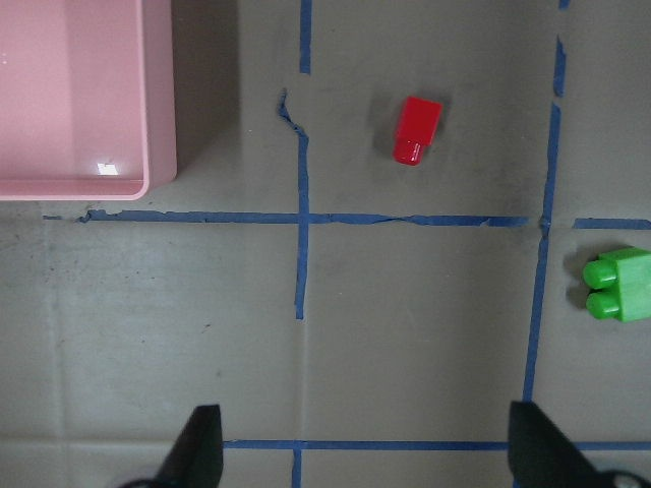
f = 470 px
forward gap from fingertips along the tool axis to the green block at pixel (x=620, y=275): 11.2 in.
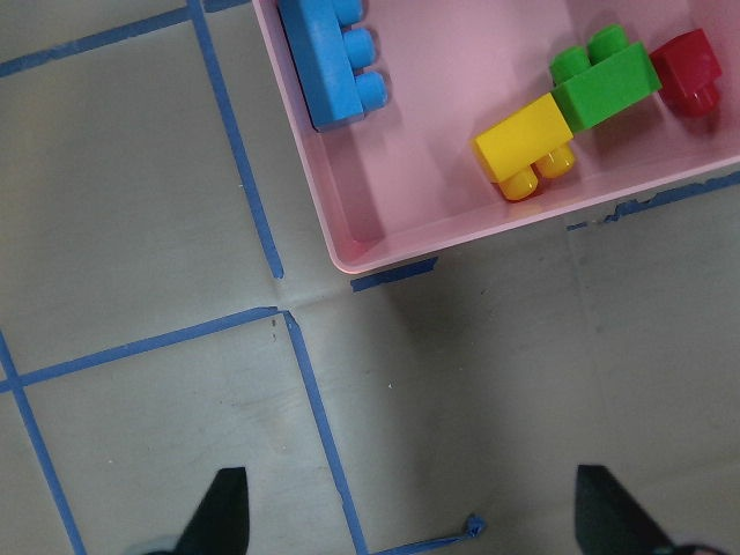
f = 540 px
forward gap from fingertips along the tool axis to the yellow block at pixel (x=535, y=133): 9.9 in.
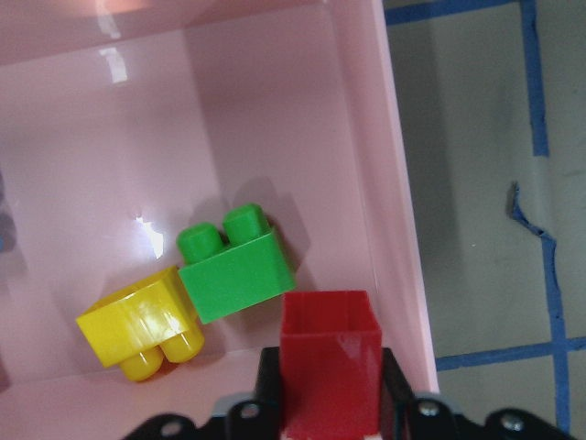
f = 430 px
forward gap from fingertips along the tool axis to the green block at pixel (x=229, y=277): 4.0 in.
